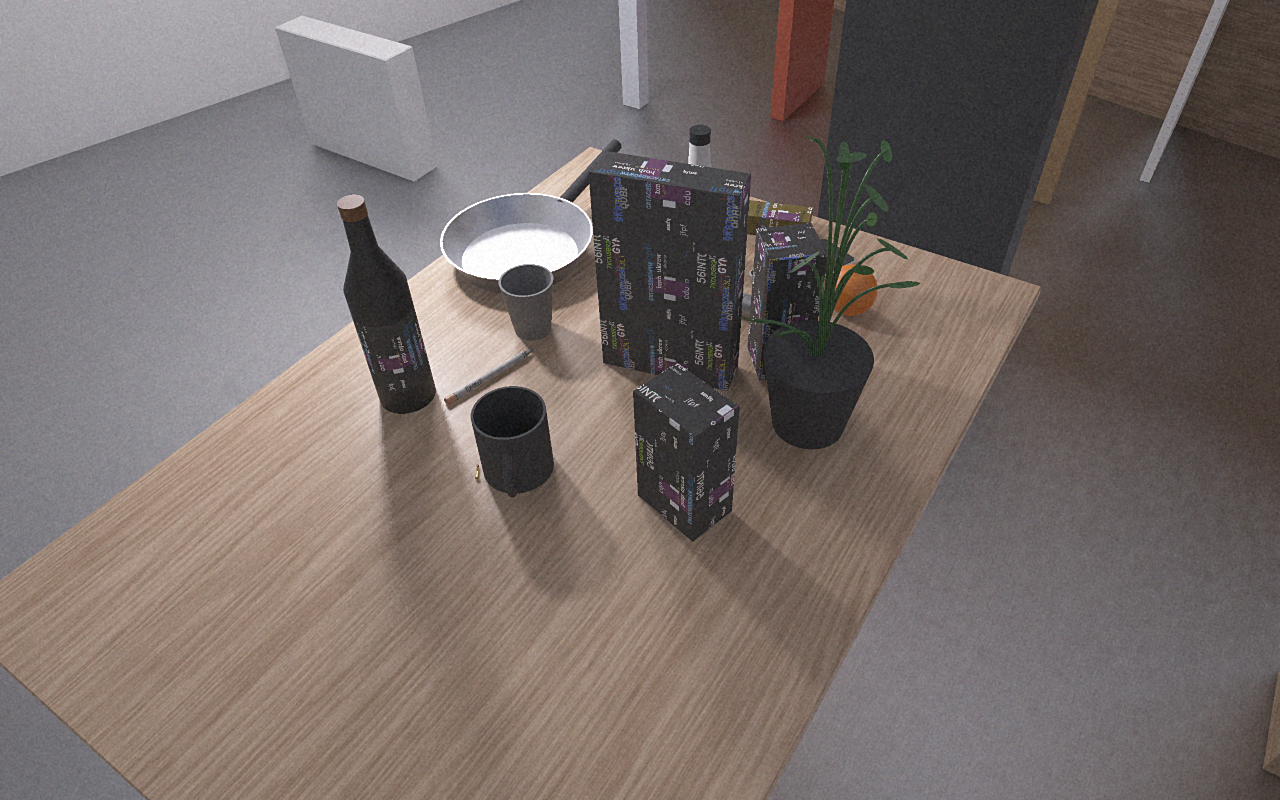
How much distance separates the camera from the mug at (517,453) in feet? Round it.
3
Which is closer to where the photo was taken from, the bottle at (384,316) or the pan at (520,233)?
bottle
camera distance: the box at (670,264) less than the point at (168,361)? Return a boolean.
True
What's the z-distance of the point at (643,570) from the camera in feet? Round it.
3
